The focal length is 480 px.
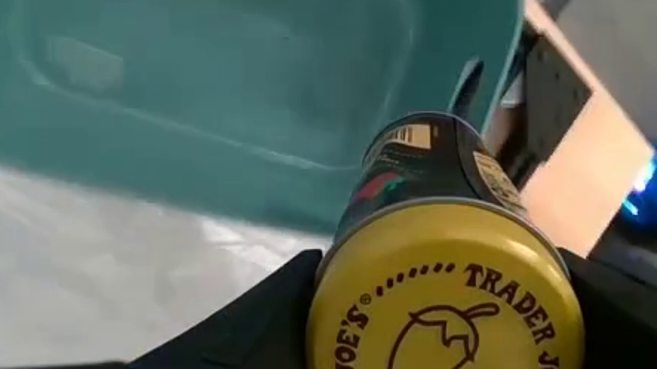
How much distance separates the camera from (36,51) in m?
0.228

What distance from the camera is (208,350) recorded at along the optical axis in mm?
65

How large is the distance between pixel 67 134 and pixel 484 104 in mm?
194

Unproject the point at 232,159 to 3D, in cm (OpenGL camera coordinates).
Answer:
(-5.0, 1.3, -26.5)

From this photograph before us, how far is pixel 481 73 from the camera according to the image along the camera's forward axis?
0.737 ft

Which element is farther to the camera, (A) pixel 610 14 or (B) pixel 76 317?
(A) pixel 610 14

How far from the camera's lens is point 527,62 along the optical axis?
290 millimetres

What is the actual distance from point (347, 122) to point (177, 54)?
95mm

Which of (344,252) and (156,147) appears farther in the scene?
(156,147)

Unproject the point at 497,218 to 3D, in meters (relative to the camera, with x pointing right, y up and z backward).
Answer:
(0.028, -0.006, -0.077)

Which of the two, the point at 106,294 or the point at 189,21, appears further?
the point at 106,294

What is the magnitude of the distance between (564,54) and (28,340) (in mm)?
350

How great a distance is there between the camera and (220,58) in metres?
0.252

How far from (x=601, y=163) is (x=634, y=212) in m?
1.187

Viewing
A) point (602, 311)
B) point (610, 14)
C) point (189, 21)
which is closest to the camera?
point (602, 311)

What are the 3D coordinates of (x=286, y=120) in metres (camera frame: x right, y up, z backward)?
(-0.022, 0.035, -0.269)

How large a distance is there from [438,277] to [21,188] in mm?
236

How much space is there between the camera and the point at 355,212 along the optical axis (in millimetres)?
96

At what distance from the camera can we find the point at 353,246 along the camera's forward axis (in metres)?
0.079

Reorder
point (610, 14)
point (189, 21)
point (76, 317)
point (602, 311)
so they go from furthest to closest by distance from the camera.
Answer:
point (610, 14) → point (76, 317) → point (189, 21) → point (602, 311)

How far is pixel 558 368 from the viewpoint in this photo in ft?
0.249

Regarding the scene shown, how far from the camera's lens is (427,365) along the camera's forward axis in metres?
0.078

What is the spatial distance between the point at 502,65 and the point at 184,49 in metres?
0.154
